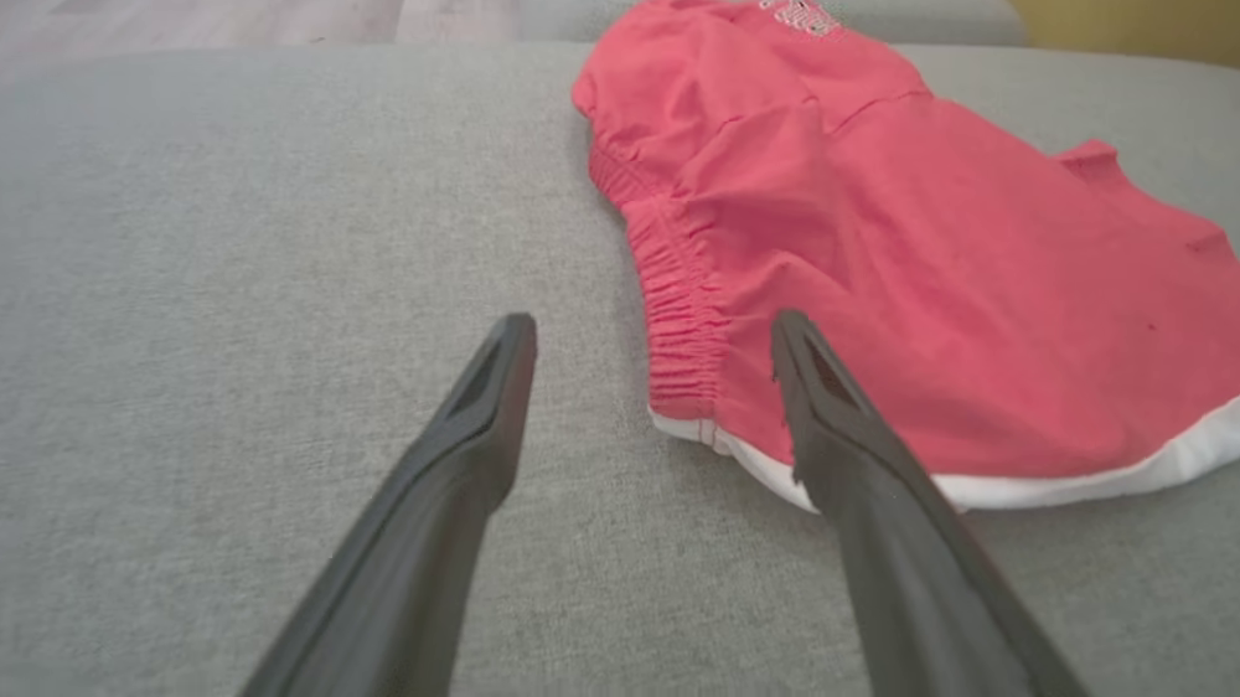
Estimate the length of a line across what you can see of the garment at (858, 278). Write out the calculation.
True size ≈ 24.0 cm
Edges: (590, 148), (1230, 460)
Apparent size = √((1230 - 590)² + (460 - 148)²) = 712 px
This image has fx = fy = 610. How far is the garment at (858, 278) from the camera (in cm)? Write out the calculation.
Depth = focal length · true size / apparent size = 610 · 24.0 / 712 = 20.6 cm
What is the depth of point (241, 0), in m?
1.356
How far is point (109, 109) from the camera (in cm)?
28.8
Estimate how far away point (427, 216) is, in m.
0.234
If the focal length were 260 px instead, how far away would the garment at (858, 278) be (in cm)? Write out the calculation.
Depth = focal length · true size / apparent size = 260 · 24.0 / 712 = 8.8 cm
